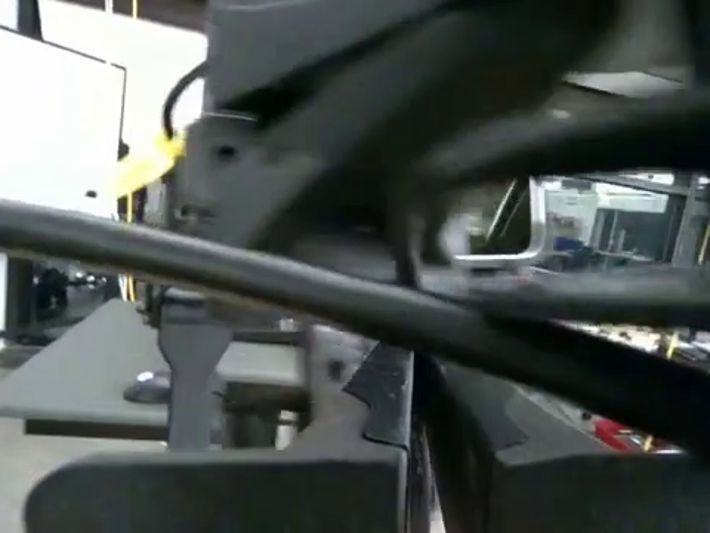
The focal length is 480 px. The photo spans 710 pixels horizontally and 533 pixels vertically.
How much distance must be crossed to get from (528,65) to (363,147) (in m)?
0.029

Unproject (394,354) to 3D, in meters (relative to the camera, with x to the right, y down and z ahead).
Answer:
(0.008, 0.017, 0.090)

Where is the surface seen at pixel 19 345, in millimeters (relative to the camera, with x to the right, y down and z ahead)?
(-1918, 454, 2784)

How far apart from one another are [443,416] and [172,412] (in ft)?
1.488

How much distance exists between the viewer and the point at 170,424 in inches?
18.56

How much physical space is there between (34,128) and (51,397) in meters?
2.158

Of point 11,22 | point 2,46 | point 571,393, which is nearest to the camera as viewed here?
point 571,393

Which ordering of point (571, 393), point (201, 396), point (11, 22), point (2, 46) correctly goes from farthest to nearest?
point (11, 22) > point (2, 46) > point (201, 396) > point (571, 393)

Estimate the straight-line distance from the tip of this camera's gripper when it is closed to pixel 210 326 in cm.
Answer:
41.3

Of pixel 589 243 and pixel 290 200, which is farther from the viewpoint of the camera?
pixel 589 243

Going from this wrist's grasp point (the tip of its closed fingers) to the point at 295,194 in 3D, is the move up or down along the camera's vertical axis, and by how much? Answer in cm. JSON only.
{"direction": "up", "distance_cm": 3.2}

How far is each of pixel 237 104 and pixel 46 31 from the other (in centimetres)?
318.7

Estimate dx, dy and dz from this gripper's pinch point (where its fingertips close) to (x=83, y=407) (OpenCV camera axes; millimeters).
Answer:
(-419, 192, 613)

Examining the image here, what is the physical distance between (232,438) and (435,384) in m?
0.767

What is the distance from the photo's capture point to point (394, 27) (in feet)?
0.229

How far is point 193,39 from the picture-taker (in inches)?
115.67

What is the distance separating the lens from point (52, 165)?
2.474 meters

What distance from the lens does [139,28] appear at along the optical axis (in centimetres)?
278.7

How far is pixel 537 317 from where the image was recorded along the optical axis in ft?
0.186

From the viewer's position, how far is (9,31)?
7.238 feet

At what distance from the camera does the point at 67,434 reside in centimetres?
71.8

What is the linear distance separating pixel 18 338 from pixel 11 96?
1.328 metres

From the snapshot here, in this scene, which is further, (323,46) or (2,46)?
(2,46)

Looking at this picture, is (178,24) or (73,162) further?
(178,24)

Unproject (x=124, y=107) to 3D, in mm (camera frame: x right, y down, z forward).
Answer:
(-1322, -916, 2784)

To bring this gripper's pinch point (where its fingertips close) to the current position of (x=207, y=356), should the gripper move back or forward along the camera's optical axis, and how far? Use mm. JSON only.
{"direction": "forward", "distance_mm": 375}

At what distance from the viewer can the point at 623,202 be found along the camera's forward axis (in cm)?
369.4
